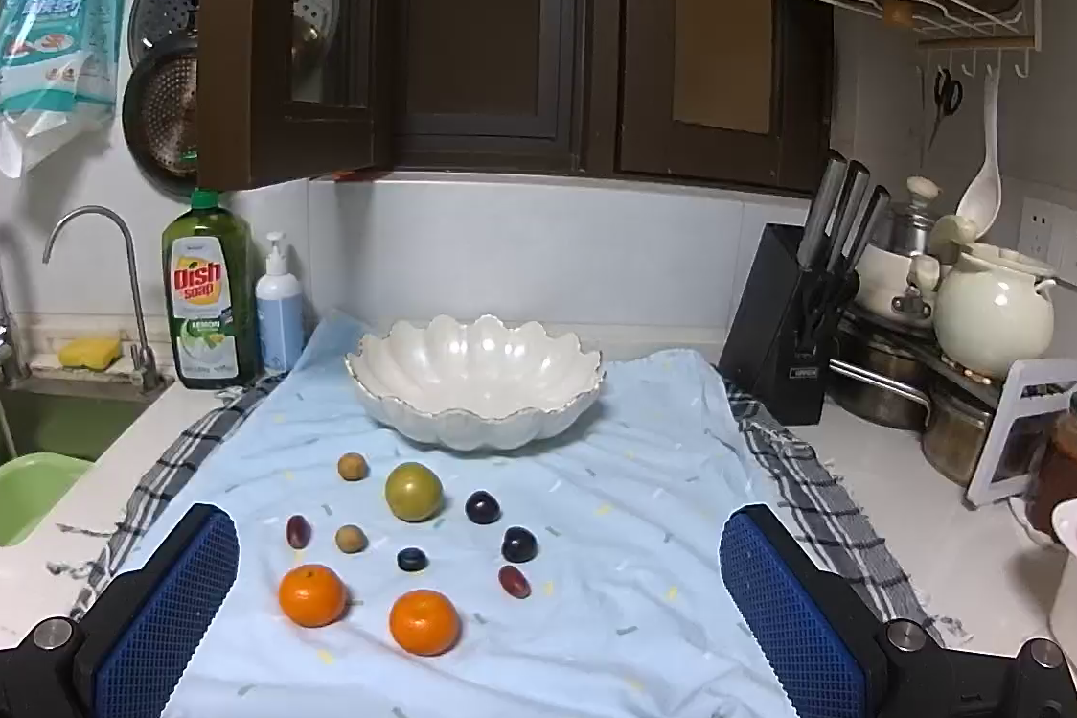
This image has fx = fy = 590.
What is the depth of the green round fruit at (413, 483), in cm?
49.0
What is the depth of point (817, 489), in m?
0.513
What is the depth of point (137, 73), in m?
0.634
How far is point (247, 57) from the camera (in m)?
0.419
